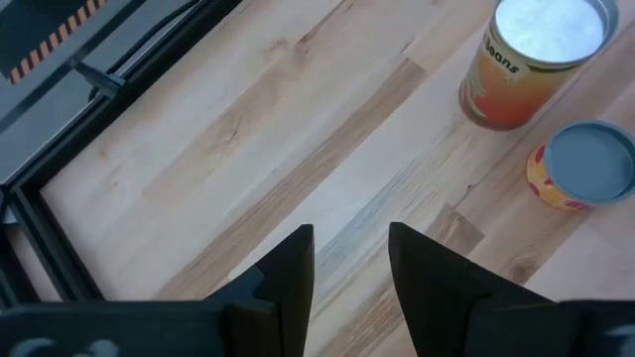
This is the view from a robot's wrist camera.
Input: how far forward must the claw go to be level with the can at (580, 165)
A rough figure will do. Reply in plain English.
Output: Still 13 centimetres.
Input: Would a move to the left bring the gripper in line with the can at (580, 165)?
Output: No
